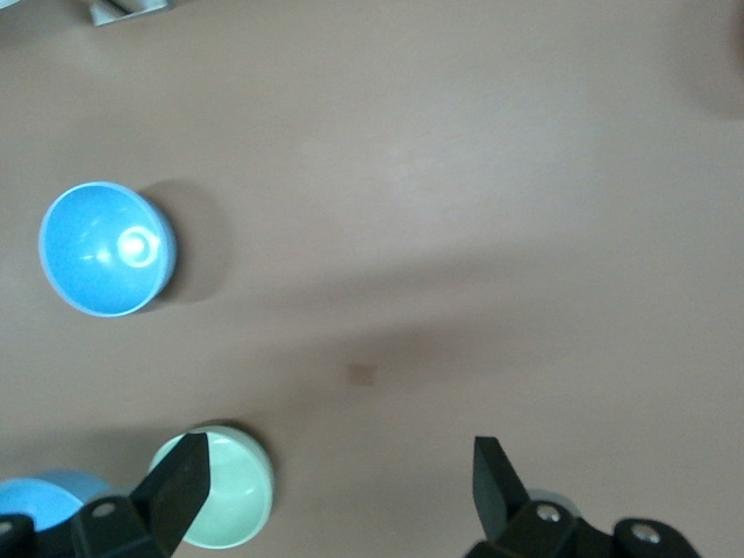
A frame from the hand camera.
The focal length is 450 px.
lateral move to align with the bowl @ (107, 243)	left: 275 millimeters
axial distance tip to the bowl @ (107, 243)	331 millimeters
